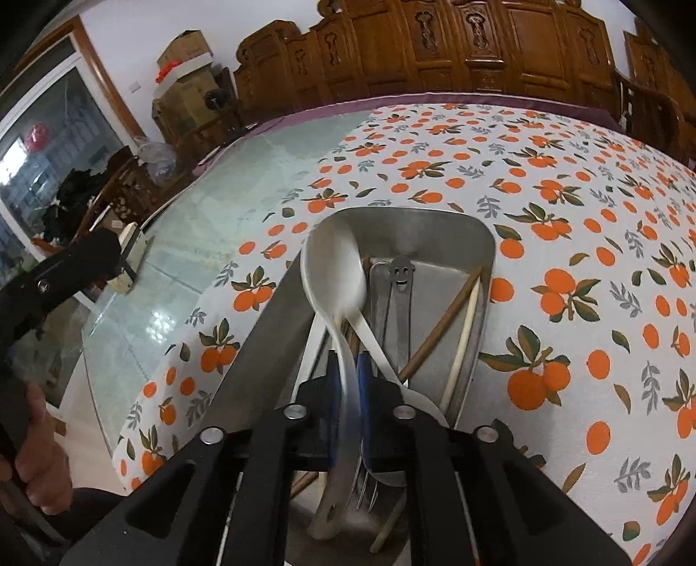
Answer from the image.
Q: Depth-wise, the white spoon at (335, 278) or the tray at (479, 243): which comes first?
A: The tray
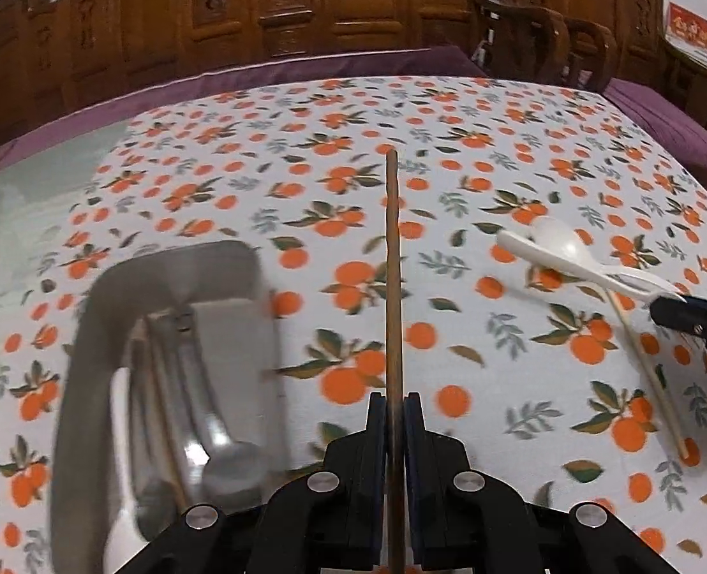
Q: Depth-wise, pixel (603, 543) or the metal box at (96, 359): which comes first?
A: Pixel (603, 543)
